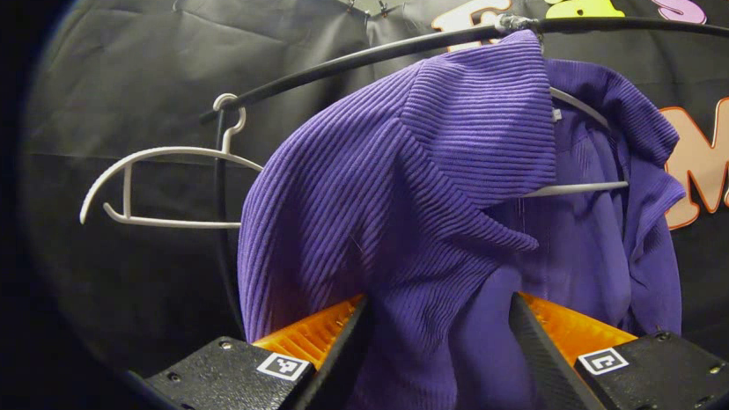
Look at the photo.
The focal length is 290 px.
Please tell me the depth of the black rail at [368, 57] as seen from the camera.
234 millimetres

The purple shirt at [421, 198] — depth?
123 millimetres

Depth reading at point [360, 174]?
117 millimetres

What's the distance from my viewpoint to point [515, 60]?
112 millimetres

